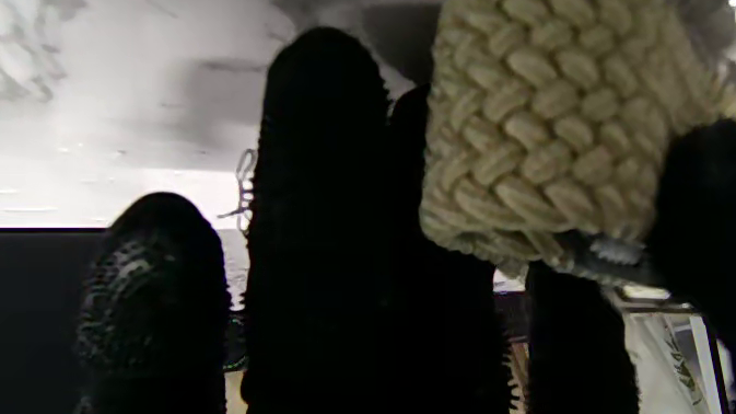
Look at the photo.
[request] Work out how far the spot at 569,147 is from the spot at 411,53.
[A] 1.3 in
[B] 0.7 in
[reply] [A]
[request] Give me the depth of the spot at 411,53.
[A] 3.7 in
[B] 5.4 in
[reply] [A]
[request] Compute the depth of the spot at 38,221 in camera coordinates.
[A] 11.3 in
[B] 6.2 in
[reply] [B]
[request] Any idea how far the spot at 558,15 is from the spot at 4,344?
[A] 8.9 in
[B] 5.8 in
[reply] [B]
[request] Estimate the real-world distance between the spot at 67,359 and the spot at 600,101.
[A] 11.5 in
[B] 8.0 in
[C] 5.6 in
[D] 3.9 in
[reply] [C]
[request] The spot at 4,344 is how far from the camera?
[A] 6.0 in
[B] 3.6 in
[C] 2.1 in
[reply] [A]
